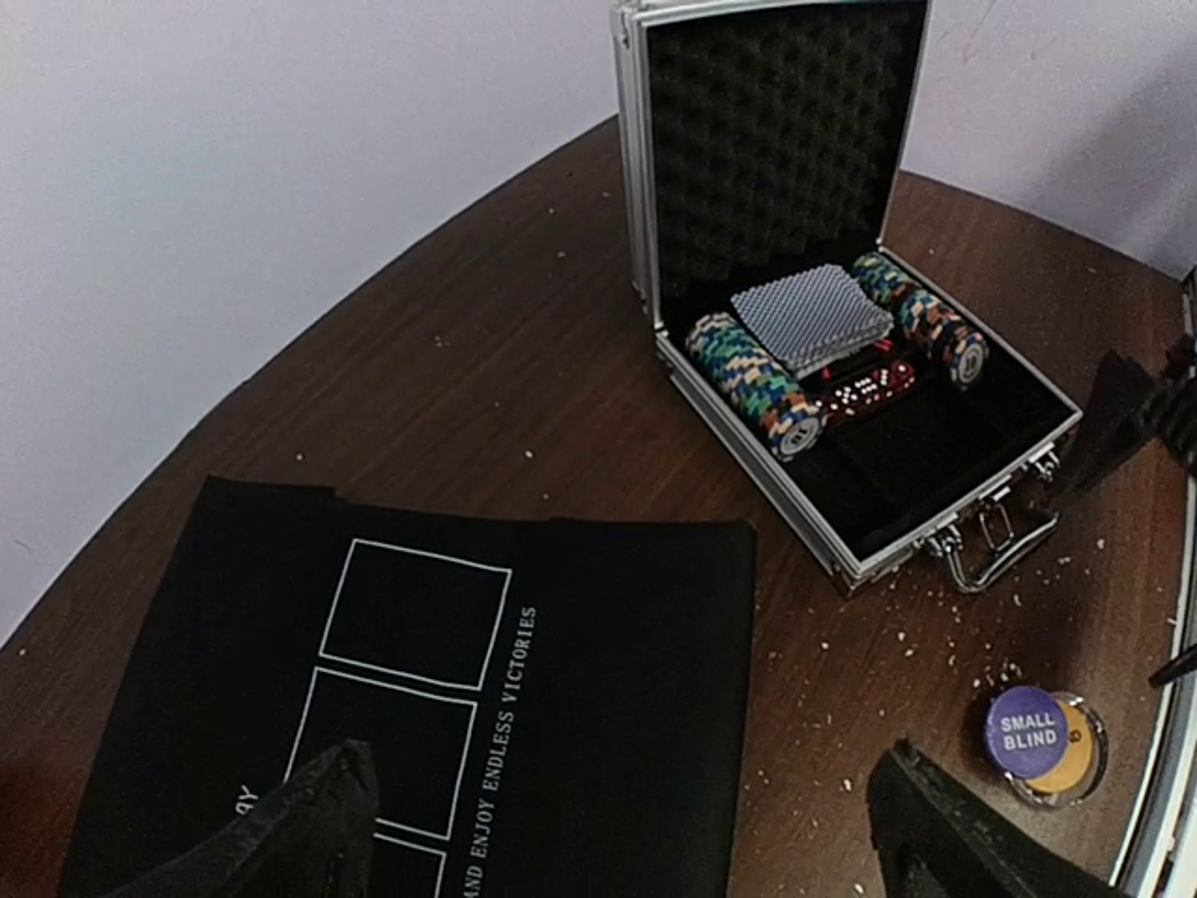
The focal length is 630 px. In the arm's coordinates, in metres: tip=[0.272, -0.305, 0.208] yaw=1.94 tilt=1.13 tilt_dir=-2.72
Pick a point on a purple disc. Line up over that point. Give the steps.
Purple disc: pixel (1023, 724)
Going straight down, the gripper lands at: (670, 861)
Offset right in the picture: about 0.173 m
Offset up in the picture: about 0.042 m
Picture right, in the arm's axes = (cos(yaw), sin(yaw)) = (cos(1.94), sin(1.94)) = (-0.361, 0.933)
Picture up, in the arm's axes = (-sin(yaw), cos(yaw)) = (-0.933, -0.361)
Move = offset right * picture right + offset up * picture up = 0.173 * (-0.361, 0.933) + 0.042 * (-0.933, -0.361) = (-0.102, 0.146) m
Target = tip + move = (0.272, -0.305) + (-0.102, 0.146) = (0.170, -0.159) m
Distance to move = sqrt((-0.102)^2 + 0.146^2) = 0.178 m
Already lined up (within 0.02 m)? 0.178 >= 0.02, so no
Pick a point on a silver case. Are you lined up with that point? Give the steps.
Silver case: pixel (625, 23)
Going straight down, the gripper lands at: (670, 861)
Offset right in the picture: about 0.006 m, ignoring height (the point only appears left of the landing spot because of the viewpoint)
Offset up in the picture: about 0.297 m
Picture right, in the arm's axes = (cos(yaw), sin(yaw)) = (cos(1.94), sin(1.94)) = (-0.361, 0.933)
Picture up, in the arm's axes = (-sin(yaw), cos(yaw)) = (-0.933, -0.361)
Move = offset right * picture right + offset up * picture up = 0.006 * (-0.361, 0.933) + 0.297 * (-0.933, -0.361) = (-0.279, -0.102) m
Target = tip + move = (0.272, -0.305) + (-0.279, -0.102) = (-0.007, -0.407) m
Distance to move = sqrt((-0.279)^2 + (-0.102)^2) = 0.297 m
Lined up (within 0.02 m)? 0.297 >= 0.02, so no
